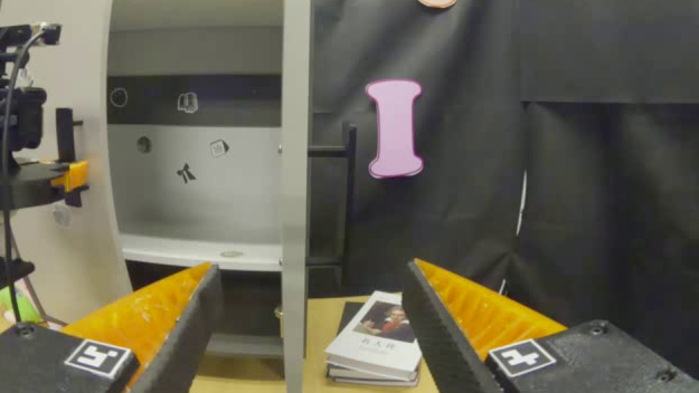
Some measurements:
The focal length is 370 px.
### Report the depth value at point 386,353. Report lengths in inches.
About 26.1 in.

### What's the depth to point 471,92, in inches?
About 41.3 in.

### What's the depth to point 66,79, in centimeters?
About 37.0 cm.

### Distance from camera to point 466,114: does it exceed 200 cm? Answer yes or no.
No.

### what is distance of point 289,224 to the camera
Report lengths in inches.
About 8.8 in.

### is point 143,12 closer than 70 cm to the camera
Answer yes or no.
Yes.

